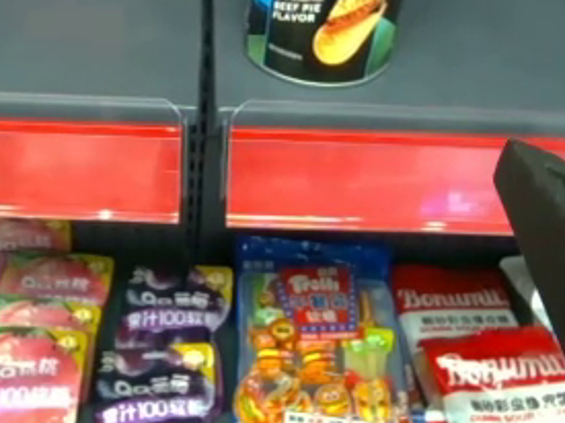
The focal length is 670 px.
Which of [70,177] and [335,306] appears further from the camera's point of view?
[335,306]

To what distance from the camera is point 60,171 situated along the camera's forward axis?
0.831 feet

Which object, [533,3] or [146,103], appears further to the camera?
[533,3]

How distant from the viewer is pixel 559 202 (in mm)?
111

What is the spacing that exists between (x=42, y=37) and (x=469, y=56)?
19.1cm

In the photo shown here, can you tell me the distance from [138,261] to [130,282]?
0.030 meters

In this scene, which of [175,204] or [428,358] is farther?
[428,358]

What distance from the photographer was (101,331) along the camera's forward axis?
2.120 feet

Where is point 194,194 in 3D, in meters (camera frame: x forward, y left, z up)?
(0.272, 0.037, 0.007)

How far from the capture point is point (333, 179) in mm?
265

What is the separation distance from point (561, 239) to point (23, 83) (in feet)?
0.717

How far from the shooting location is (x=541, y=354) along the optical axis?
2.162ft

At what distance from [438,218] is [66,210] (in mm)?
146

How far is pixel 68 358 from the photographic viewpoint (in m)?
0.592

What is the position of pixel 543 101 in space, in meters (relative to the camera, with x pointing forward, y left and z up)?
(0.284, -0.102, 0.044)

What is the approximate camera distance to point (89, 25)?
0.993ft

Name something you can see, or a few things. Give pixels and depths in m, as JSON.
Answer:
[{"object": "rail", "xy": [397, 183], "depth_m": 0.268}]

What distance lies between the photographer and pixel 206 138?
268 mm
